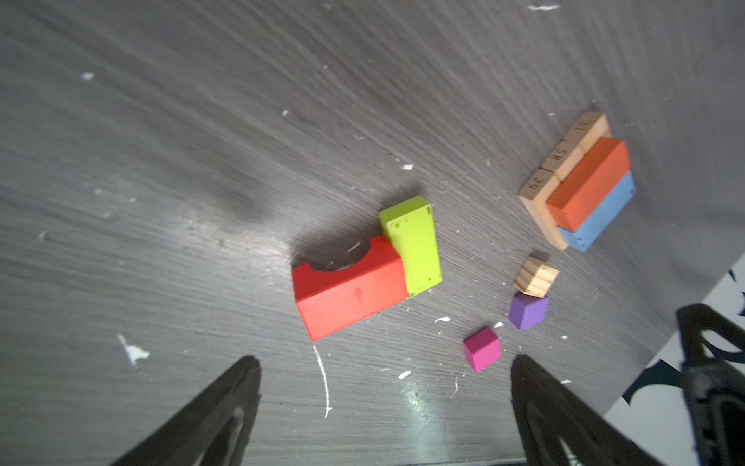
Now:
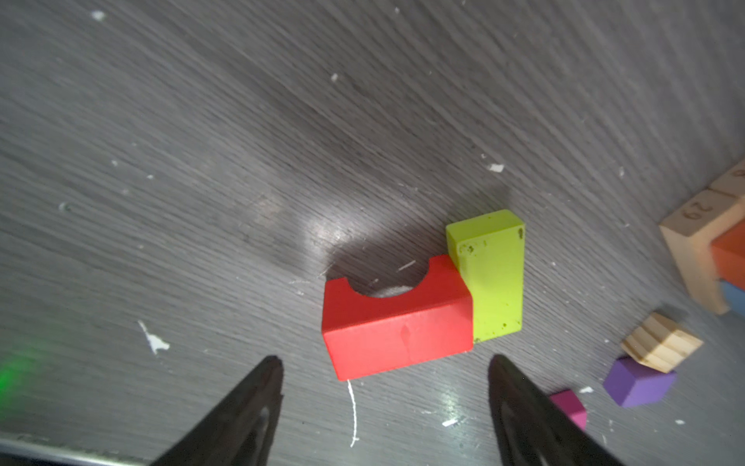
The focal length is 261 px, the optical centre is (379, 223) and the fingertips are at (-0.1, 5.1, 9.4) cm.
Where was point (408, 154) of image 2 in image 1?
[345, 163]
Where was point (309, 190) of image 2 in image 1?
[272, 197]
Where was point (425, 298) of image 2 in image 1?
[369, 264]
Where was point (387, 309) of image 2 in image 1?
[343, 276]
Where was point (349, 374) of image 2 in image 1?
[321, 333]
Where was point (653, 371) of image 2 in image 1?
[534, 297]
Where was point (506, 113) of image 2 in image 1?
[408, 130]
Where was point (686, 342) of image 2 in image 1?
[549, 272]
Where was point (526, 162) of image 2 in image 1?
[427, 161]
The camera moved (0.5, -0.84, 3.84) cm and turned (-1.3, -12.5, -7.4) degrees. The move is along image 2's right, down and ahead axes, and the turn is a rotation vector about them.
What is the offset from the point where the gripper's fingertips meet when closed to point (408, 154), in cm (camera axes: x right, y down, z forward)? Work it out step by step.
In image 1: (345, 163)
Lens distortion: small
Corrected for the turn = (345, 163) rotated by (1.3, 12.5, 7.4) degrees = (410, 157)
Parallax in y = 157 - 154 = 3 px, too small to triangulate
Depth ≈ 10.3 cm
Right of the camera ≈ 1.1 cm
Down from the camera ≈ -2.5 cm
From the fingertips = (right, down, depth) - fingertips = (1.1, -2.5, 10.3) - (-0.1, 5.1, 9.4) = (1.2, -7.6, 0.9) cm
Between the fingers? no
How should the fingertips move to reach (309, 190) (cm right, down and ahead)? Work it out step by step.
In image 1: (272, 197)
Lens distortion: small
Corrected for the turn = (272, 197) rotated by (1.3, 12.5, 7.4) degrees = (338, 183)
Parallax in x = 338 - 309 = 29 px
Pixels from centre = 338 - 379 = -41 px
Depth = (focal length × move right - pixels from centre × move ahead) / parallax = (261 × 0.5 - (-41) × 3.84) / 29 = (130.5 - (-157.44)) / 29 = 287.94 / 29 = 9.9 cm
Right of the camera = (x - centre x) × depth / focal length = (309 - 379) × 9.9 / 261 = -2.7 cm
Down from the camera = (y - centre y) × depth / focal length = (190 - 223) × 9.9 / 261 = -1.3 cm
From the fingertips = (right, down, depth) - fingertips = (-2.7, -1.3, 9.9) - (-0.1, 5.1, 9.4) = (-2.6, -6.4, 0.5) cm
Between the fingers? no
